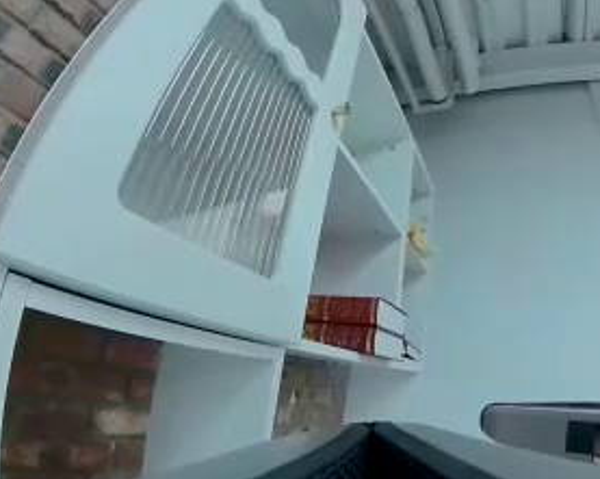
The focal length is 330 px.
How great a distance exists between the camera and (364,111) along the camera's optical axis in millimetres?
836

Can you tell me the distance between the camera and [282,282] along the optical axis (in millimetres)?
357

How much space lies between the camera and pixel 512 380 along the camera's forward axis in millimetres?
939

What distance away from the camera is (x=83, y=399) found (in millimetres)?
436

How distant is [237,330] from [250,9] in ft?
1.099

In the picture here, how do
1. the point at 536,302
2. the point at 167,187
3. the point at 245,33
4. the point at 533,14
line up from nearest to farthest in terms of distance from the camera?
1. the point at 167,187
2. the point at 245,33
3. the point at 536,302
4. the point at 533,14

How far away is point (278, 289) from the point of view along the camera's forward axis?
0.351 m

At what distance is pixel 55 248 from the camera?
0.596 ft

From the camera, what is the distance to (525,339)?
3.185ft

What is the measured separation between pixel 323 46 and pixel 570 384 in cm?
123.6

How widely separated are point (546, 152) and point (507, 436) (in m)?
1.507

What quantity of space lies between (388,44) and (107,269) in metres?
1.404

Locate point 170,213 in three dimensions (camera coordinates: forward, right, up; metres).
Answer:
(0.260, -0.103, 0.021)

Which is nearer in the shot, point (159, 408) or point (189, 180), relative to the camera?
point (189, 180)

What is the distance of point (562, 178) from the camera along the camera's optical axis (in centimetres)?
111.9

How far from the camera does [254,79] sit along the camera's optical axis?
13.53 inches

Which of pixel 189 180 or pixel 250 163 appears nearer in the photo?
pixel 189 180

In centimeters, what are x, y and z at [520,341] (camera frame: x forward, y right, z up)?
(97.7, 78.7, -36.4)

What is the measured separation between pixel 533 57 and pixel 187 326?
1.900 m

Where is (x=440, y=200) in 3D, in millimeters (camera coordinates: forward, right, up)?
(1386, 627, 184)

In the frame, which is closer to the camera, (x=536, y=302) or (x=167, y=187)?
(x=167, y=187)

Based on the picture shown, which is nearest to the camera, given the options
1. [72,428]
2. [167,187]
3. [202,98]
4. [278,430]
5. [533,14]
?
[167,187]

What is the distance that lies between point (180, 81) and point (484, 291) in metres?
1.224
